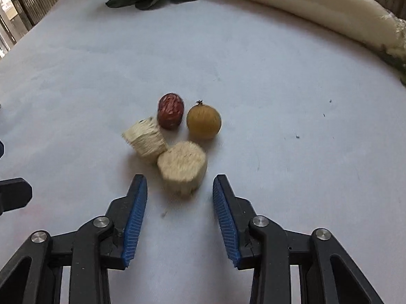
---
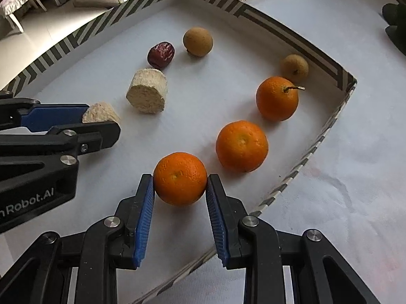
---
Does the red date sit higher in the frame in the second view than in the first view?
yes
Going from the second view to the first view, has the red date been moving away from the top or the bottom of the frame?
the top
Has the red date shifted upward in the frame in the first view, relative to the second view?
no
